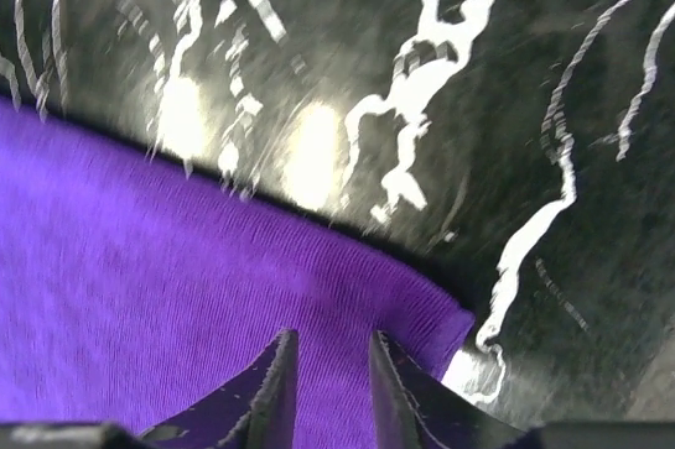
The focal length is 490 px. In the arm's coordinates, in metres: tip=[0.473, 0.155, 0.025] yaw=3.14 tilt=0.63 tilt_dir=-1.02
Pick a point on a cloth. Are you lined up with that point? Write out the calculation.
Cloth: at (108, 287)
Spot straight below the gripper: (336, 335)
Gap right in the image ~ -0.094 m
Gap up in the image ~ 0.004 m
Image right, in the arm's axes = (cos(yaw), sin(yaw)) = (cos(3.14), sin(3.14)) = (-1.000, 0.002)
Image up, in the arm's axes = (-sin(yaw), cos(yaw)) = (-0.002, -1.000)
Move = gap right * image right + gap up * image up = -0.094 * (-1.000, 0.002) + 0.004 * (-0.002, -1.000) = (0.094, -0.004) m
Target = tip + move = (0.473, 0.155) + (0.094, -0.004) = (0.567, 0.151) m
Distance to move = sqrt(0.094**2 + (-0.004)**2) = 0.094 m
Lined up (within 0.02 m)? 0.094 >= 0.02, so no
